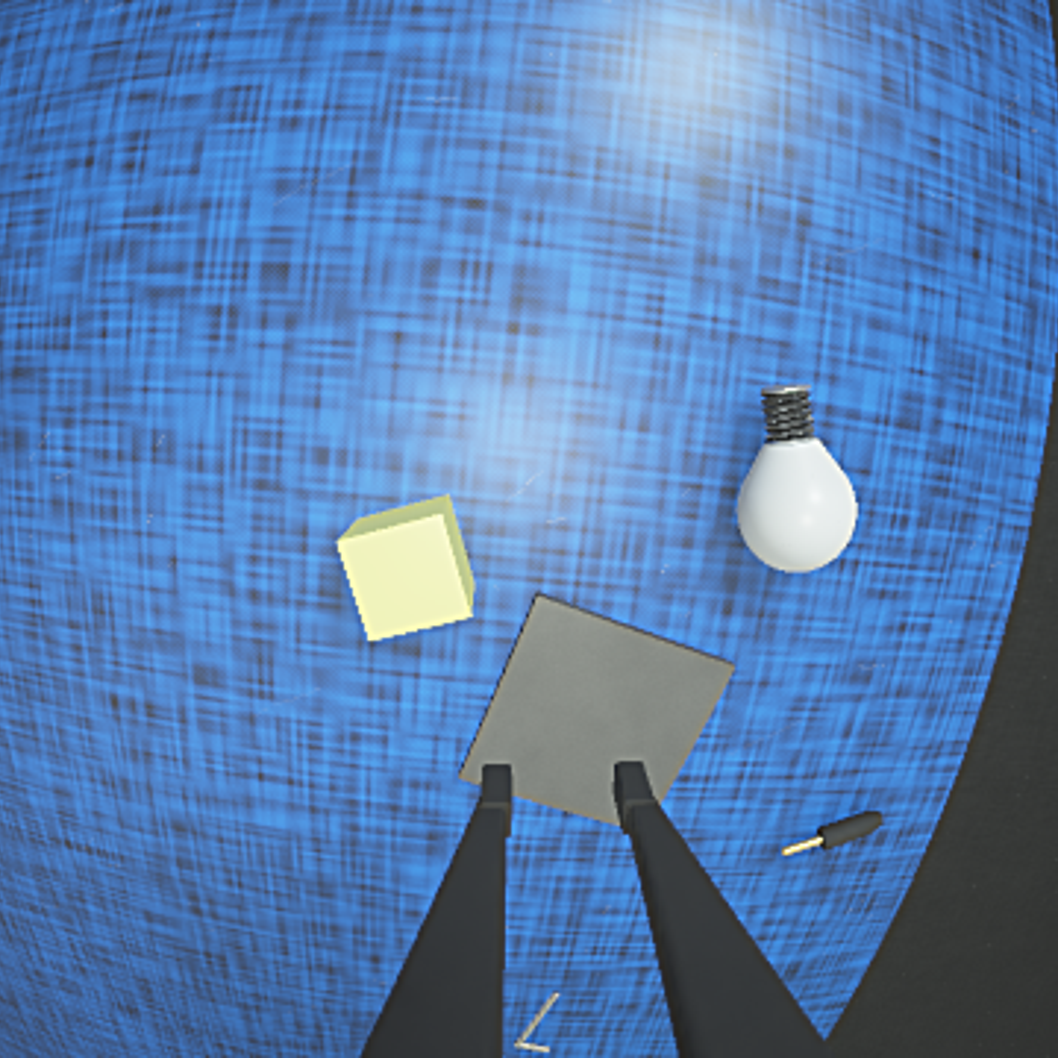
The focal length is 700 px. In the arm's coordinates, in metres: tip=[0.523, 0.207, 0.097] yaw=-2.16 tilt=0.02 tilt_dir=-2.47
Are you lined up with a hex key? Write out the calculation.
Hex key: at (536, 1024)
Where the gripper would land: (541, 637)
Offset right in the image ≈ 0.001 m
Offset up in the image ≈ -0.210 m
Image right, in the arm's axes = (cos(yaw), sin(yaw)) = (cos(-2.16), sin(-2.16)) = (-0.556, -0.831)
Image up, in the arm's axes = (-sin(yaw), cos(yaw)) = (0.831, -0.556)
Move = offset right × image right + offset up × image up = 0.001 × (-0.556, -0.831) + (-0.210) × (0.831, -0.556) = (-0.175, 0.116) m
New position = tip + move = (0.523, 0.207) + (-0.175, 0.116) = (0.348, 0.323) m
Distance to move = √((-0.175)² + 0.116²) = 0.210 m
Lined up (within 0.02 m)? 0.210 ≥ 0.02, so no
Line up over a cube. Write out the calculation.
Cube: at (409, 568)
Where the gripper would land: (541, 637)
Offset right in the image ≈ -0.040 m
Offset up in the image ≈ 0.032 m
Image right, in the arm's axes = (cos(yaw), sin(yaw)) = (cos(-2.16), sin(-2.16)) = (-0.556, -0.831)
Image up, in the arm's axes = (-sin(yaw), cos(yaw)) = (0.831, -0.556)
Move = offset right × image right + offset up × image up = -0.040 × (-0.556, -0.831) + 0.032 × (0.831, -0.556) = (0.049, 0.015) m
New position = tip + move = (0.523, 0.207) + (0.049, 0.015) = (0.572, 0.222) m
Distance to move = √(0.049² + 0.015²) = 0.051 m
Already lined up (within 0.02 m)? 0.051 ≥ 0.02, so no
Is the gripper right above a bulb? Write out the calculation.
Bulb: at (794, 489)
Where the gripper would land: (541, 637)
Offset right in the image ≈ 0.072 m
Offset up in the image ≈ 0.056 m
Image right, in the arm's axes = (cos(yaw), sin(yaw)) = (cos(-2.16), sin(-2.16)) = (-0.556, -0.831)
Image up, in the arm's axes = (-sin(yaw), cos(yaw)) = (0.831, -0.556)
Move = offset right × image right + offset up × image up = 0.072 × (-0.556, -0.831) + 0.056 × (0.831, -0.556) = (0.007, -0.091) m
New position = tip + move = (0.523, 0.207) + (0.007, -0.091) = (0.530, 0.116) m
Distance to move = √(0.007² + (-0.091)²) = 0.091 m
Lined up (within 0.02 m)? 0.091 ≥ 0.02, so no
